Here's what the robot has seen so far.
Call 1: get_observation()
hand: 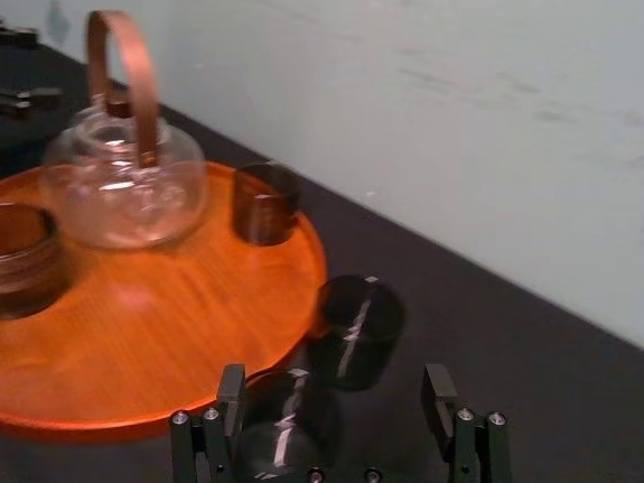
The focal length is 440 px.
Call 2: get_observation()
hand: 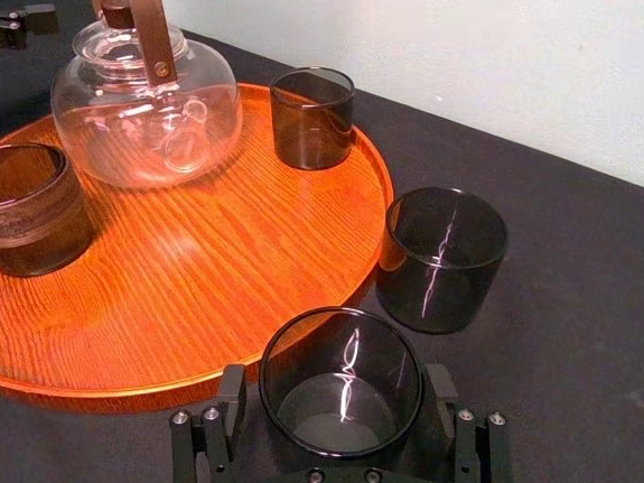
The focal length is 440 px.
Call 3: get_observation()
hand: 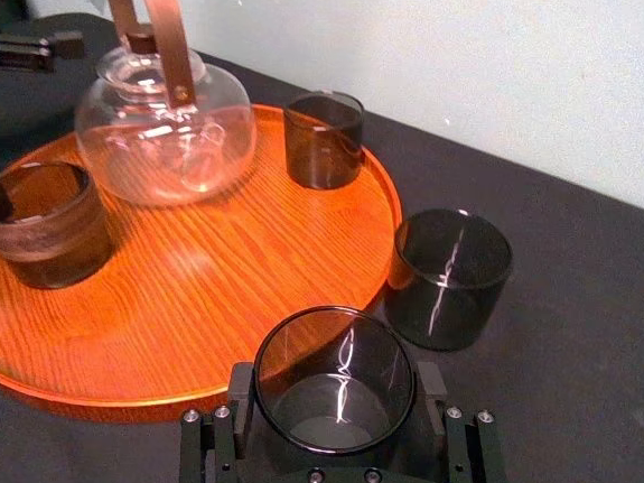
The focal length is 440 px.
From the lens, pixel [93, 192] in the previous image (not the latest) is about 13.4 inches away.
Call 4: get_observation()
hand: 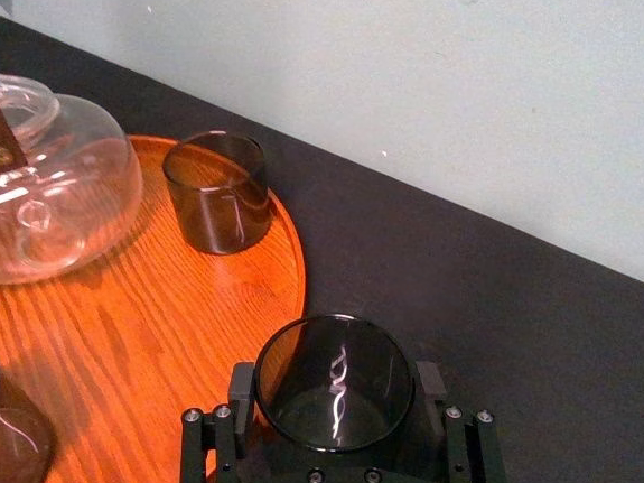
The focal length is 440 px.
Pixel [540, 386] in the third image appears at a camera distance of 9.6 inches.
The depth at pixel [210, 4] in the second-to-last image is 22.6 inches.
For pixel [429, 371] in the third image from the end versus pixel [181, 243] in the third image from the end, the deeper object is pixel [181, 243] in the third image from the end.
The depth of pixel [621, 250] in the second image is 11.9 inches.
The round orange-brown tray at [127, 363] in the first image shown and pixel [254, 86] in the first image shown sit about 15.3 inches from each other.
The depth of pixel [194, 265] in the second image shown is 11.2 inches.
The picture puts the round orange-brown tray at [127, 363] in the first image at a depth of 11.9 inches.
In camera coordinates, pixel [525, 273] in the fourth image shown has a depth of 11.8 inches.
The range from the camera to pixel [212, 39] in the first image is 22.5 inches.
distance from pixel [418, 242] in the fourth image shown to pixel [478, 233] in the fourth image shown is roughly 1.9 inches
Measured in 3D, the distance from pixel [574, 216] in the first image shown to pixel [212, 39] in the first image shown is 18.7 inches.
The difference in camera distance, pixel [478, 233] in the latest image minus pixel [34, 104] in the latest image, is 2.3 inches.
